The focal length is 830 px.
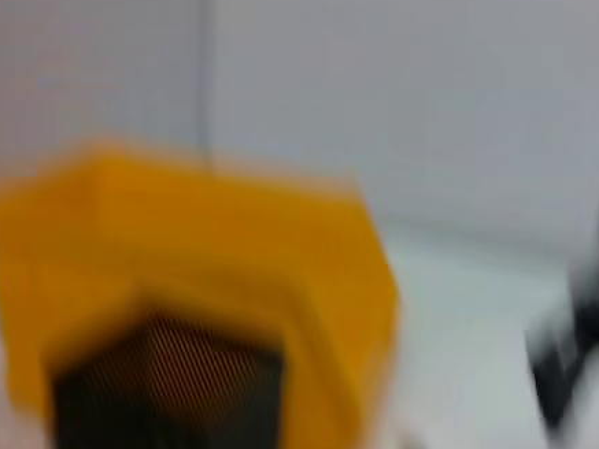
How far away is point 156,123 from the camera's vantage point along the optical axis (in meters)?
0.777

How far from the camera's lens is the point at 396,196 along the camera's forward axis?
0.833 m

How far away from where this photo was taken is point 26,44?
1.877ft

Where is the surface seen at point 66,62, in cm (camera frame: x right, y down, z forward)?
(-17.1, -12.0, 61.9)

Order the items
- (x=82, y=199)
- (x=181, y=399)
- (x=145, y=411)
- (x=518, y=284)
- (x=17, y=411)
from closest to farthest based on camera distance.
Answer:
(x=145, y=411), (x=181, y=399), (x=17, y=411), (x=82, y=199), (x=518, y=284)

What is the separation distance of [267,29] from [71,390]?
0.558m

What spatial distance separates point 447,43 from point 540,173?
0.151 meters

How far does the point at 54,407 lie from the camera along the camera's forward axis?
1.054 ft

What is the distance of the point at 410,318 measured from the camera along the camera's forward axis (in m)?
0.588

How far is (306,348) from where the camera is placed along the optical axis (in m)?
0.416

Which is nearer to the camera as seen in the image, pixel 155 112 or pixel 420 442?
pixel 420 442

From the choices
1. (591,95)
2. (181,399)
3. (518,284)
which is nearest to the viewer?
(181,399)

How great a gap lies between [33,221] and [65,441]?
0.146 meters

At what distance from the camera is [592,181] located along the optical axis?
784 mm

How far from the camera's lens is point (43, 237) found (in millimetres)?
435

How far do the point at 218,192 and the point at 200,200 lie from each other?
1.4 centimetres

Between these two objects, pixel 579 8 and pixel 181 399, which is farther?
pixel 579 8

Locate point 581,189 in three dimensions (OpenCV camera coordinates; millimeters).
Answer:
(264, -33, 788)

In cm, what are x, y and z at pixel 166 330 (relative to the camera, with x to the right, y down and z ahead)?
(-6.1, 4.9, 38.3)

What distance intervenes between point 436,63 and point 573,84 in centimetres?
12.3

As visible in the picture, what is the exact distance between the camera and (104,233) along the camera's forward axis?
0.424 m

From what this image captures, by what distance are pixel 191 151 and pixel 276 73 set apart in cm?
12.0

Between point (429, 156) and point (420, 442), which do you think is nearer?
point (420, 442)
